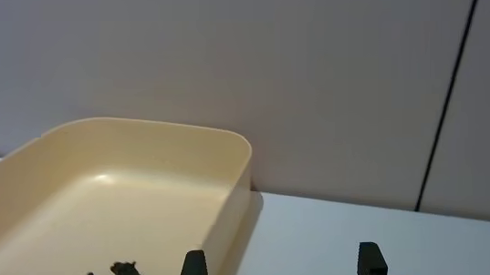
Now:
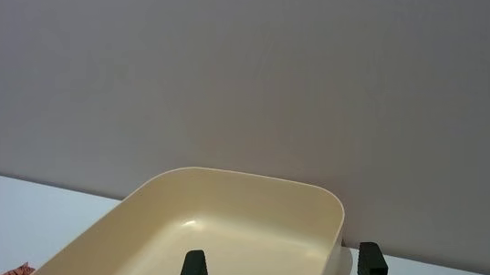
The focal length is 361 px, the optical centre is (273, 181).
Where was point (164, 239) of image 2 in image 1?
[71, 194]
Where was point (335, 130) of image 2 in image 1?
[240, 70]
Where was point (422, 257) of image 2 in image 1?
[326, 195]
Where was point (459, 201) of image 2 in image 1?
[353, 136]
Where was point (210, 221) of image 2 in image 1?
[121, 175]
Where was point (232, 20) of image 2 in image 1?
out of view
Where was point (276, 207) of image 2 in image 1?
[188, 154]
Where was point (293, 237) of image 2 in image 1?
[206, 184]
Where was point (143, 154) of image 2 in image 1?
[44, 107]
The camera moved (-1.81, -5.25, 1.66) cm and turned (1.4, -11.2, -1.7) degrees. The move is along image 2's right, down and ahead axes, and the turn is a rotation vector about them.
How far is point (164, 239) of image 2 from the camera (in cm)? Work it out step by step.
In image 1: (71, 194)
Lens distortion: small
With the camera's turn undone = (71, 194) rotated by (-1.4, 11.2, 1.7) degrees = (155, 197)
Parallax in y = 197 − 239 = -42 px
Pixels from centre = 197 − 181 = 16 px
Depth = (focal length × move down − pixels from centre × move ahead) / parallax = (361 × (-5.25) − 16 × 1.66) / (-42) = (-1895.25 − 26.56) / (-42) = -1921.81 / (-42) = 45.8 cm
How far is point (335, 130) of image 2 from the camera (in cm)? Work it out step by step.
In image 1: (240, 70)
Lens distortion: small
With the camera's turn undone = (240, 70) rotated by (-1.4, 11.2, 1.7) degrees = (314, 80)
Parallax in y = 80 − 130 = -50 px
Pixels from centre = 80 − 181 = -101 px
Depth = (focal length × move down − pixels from centre × move ahead) / parallax = (361 × (-5.25) − (-101) × 1.66) / (-50) = (-1895.25 − (-167.66)) / (-50) = -1727.59 / (-50) = 34.6 cm
